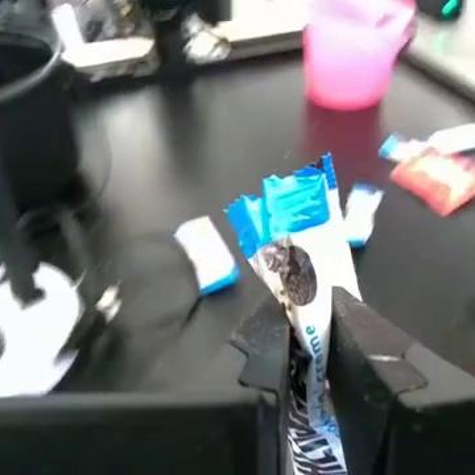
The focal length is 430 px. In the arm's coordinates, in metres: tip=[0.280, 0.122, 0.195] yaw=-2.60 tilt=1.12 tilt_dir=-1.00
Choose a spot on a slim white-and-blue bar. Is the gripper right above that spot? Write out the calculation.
Slim white-and-blue bar: pixel (296, 231)
Going straight down, the gripper lands at: (312, 306)
Offset right in the picture ≈ -0.004 m
Offset up in the picture ≈ 0.003 m
Picture right, in the arm's axes = (cos(yaw), sin(yaw)) = (cos(-2.60), sin(-2.60)) = (-0.857, -0.516)
Picture up, in the arm's axes = (-sin(yaw), cos(yaw)) = (0.516, -0.857)
Move = offset right × picture right + offset up × picture up = -0.004 × (-0.857, -0.516) + 0.003 × (0.516, -0.857) = (0.005, -0.001) m
Target = tip + move = (0.280, 0.122) + (0.005, -0.001) = (0.285, 0.121) m
Length of the move = √(0.005² + (-0.001)²) = 0.005 m
Lined up (within 0.02 m)? 0.005 < 0.02, so yes
